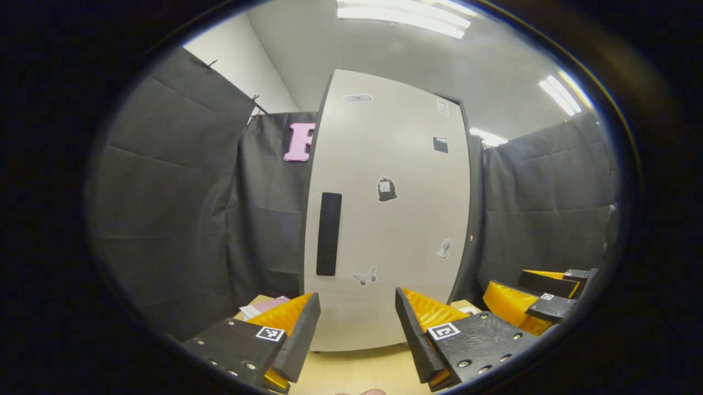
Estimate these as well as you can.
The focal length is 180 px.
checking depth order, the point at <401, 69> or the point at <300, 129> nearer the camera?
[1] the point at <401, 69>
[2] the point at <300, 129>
2

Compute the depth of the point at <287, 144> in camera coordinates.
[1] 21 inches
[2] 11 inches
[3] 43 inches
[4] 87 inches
3

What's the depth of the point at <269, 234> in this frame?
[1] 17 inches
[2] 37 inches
2

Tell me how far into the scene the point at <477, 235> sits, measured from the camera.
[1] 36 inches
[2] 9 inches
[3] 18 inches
1

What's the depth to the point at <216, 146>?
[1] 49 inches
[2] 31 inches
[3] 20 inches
2

